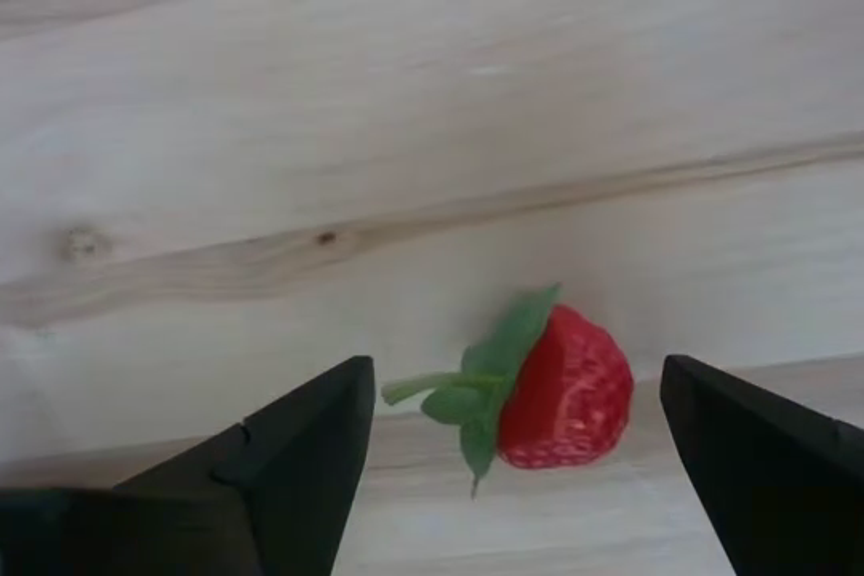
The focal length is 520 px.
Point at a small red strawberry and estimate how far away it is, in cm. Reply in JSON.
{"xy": [568, 405], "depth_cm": 9.0}
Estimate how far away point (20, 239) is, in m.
0.115
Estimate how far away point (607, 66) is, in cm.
9.5
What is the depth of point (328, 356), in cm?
12.1
